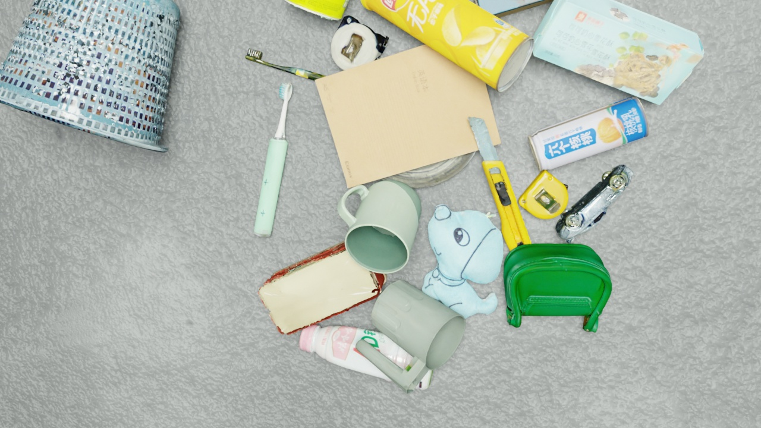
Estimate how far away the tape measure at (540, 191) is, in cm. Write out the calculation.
Edge pixels: (559, 180), (532, 215)
Actual size across the line of sight: about 5.8 cm
Size in the image = sqrt((559 - 532)^2 + (215 - 180)^2) = 44 px
Focal length: about 550 px
Depth = focal length * actual size / size in the image = 550 * 5.8 / 44 = 72.5 cm
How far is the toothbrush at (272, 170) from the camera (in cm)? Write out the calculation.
Edge pixels: (289, 83), (262, 236)
Actual size across the line of sight: about 22.1 cm
Size in the image = sqrt((289 - 262)^2 + (236 - 83)^2) = 155 px
Depth = focal length * actual size / size in the image = 550 * 22.1 / 155 = 78.4 cm
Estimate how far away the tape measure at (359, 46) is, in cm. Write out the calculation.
Edge pixels: (334, 32), (378, 58)
Actual size across the line of sight: about 6.7 cm
Size in the image = sqrt((378 - 334)^2 + (58 - 32)^2) = 51 px
Depth = focal length * actual size / size in the image = 550 * 6.7 / 51 = 72.3 cm
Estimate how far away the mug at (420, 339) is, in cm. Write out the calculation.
Edge pixels: (375, 301), (453, 353)
Actual size across the line of sight: about 12.7 cm
Size in the image = sqrt((453 - 375)^2 + (353 - 301)^2) = 94 px
Depth = focal length * actual size / size in the image = 550 * 12.7 / 94 = 74.3 cm
